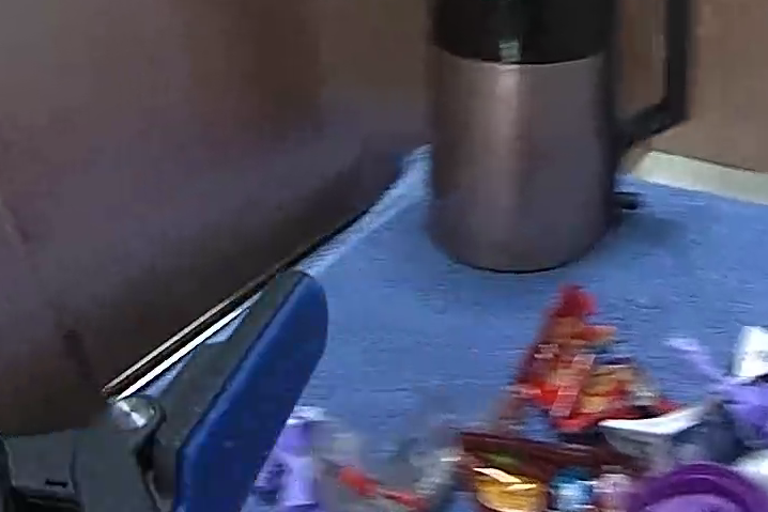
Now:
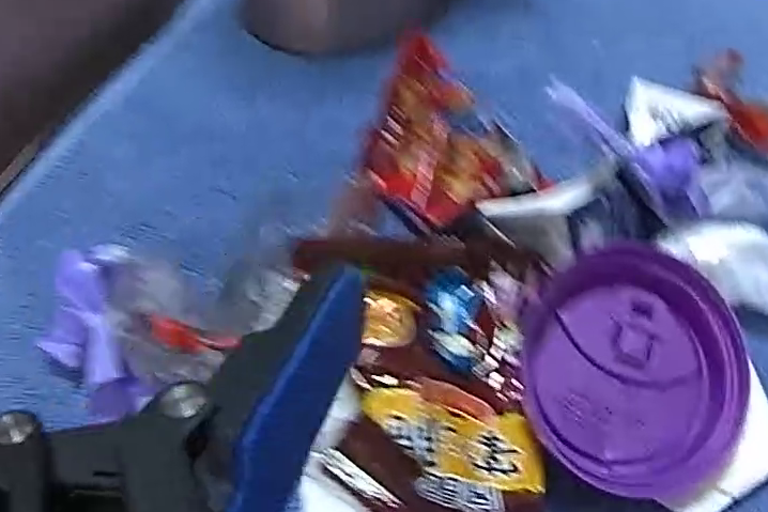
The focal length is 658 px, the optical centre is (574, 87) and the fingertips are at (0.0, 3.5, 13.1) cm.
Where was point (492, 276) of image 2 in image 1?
[606, 474]
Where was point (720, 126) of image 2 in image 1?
out of view
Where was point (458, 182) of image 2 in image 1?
[592, 400]
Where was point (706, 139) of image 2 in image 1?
out of view
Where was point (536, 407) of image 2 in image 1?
out of view
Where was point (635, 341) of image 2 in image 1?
out of view
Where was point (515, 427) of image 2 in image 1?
out of view
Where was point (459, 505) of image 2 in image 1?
out of view
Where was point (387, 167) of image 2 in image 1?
[538, 382]
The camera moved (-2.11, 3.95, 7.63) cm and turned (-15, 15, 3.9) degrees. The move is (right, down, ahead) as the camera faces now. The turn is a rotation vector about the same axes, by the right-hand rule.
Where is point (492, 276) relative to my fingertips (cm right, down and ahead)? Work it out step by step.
In image 1: (606, 474)
Lens distortion: too large to triangulate
Depth by eye ≈ 23.2 cm
Right of the camera ≈ -3.0 cm
Down from the camera ≈ 6.9 cm
From the fingertips = (right, down, depth) − fingertips = (-3.0, 6.9, 23.2) − (0.0, 3.5, 13.1) = (-3.0, 3.4, 10.1) cm
Would closing now pinch that exact spot? no
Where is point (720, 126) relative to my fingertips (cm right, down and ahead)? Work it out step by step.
In image 1: out of view, so can't triangulate
Depth by eye ≈ 31.0 cm
Right of the camera = (x − centre x) × depth / focal length = (720 − 574) × 31.0 / 658 = 6.9 cm
Down from the camera = (y − centre y) × depth / focal length = (126 − 87) × 31.0 / 658 = 1.8 cm
From the fingertips = (right, down, depth) − fingertips = (6.9, 1.8, 31.0) − (0.0, 3.5, 13.1) = (6.9, -1.7, 17.9) cm
Would closing now pinch that exact spot? no
